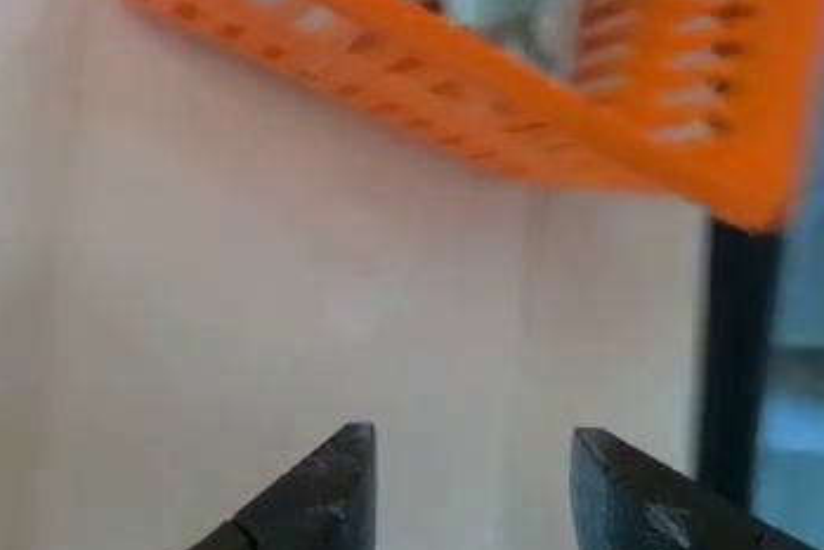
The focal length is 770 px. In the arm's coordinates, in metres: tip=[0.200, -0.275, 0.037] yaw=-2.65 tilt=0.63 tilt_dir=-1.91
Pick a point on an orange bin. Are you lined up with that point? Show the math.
Orange bin: pixel (678, 116)
Going straight down, the gripper lands at: (366, 447)
Error right in the picture: about 0.047 m
Error up in the picture: about 0.061 m
Picture right, in the arm's axes = (cos(yaw), sin(yaw)) = (cos(-2.65), sin(-2.65)) = (-0.882, -0.472)
Picture up, in the arm's axes = (-sin(yaw), cos(yaw)) = (0.472, -0.882)
Move = error right * picture right + error up * picture up = 0.047 * (-0.882, -0.472) + 0.061 * (0.472, -0.882) = (-0.013, -0.076) m
New position = tip + move = (0.200, -0.275) + (-0.013, -0.076) = (0.187, -0.351) m
Distance to move = sqrt((-0.013)^2 + (-0.076)^2) = 0.077 m
Lined up (within 0.02 m)? 0.077 >= 0.02, so no
